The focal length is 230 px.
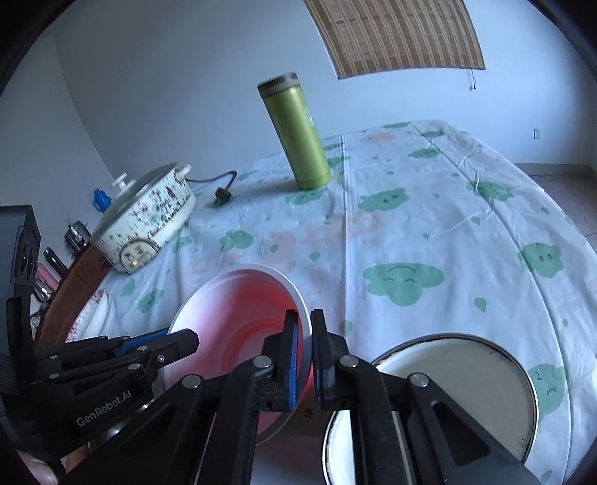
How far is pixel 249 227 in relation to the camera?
1.100 ft

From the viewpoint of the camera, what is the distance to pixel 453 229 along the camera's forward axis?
0.645ft

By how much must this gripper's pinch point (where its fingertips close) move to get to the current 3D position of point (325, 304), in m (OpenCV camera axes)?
(0.020, 0.004, 0.064)

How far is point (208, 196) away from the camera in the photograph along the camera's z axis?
0.53 m

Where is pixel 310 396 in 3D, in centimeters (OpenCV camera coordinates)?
(0.7, 9.7, 14.0)

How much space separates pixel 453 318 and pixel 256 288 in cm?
14.8

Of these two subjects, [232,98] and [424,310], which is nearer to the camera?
[424,310]

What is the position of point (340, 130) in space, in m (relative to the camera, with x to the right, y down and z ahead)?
(0.287, -0.922, 1.466)

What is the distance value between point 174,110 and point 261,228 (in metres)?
1.89

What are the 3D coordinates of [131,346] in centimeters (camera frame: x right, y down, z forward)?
(-11.2, 5.9, 11.3)

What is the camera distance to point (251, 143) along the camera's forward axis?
1.61 meters

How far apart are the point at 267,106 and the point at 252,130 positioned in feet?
4.89

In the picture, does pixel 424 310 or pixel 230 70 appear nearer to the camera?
pixel 424 310

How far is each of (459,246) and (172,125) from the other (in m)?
2.15

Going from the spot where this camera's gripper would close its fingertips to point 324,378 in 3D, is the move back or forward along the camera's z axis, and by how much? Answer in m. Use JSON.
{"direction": "back", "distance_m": 0.057}

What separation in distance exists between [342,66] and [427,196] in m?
1.52

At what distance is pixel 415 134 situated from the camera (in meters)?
0.41

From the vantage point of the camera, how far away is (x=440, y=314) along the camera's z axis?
0.15m

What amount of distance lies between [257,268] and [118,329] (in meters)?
0.32

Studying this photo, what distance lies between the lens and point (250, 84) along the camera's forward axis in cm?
126.7

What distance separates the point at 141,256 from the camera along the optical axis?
37.4 cm

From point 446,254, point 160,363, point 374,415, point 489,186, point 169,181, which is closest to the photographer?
point 374,415

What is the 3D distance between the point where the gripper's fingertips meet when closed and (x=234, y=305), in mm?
63

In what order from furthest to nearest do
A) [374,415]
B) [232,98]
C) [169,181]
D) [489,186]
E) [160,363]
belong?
[232,98] → [169,181] → [489,186] → [160,363] → [374,415]

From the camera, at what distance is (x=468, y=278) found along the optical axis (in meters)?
0.15

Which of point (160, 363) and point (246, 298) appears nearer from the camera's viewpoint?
point (160, 363)

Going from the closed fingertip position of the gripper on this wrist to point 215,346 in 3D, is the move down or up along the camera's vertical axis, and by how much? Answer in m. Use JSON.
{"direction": "down", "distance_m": 0.034}
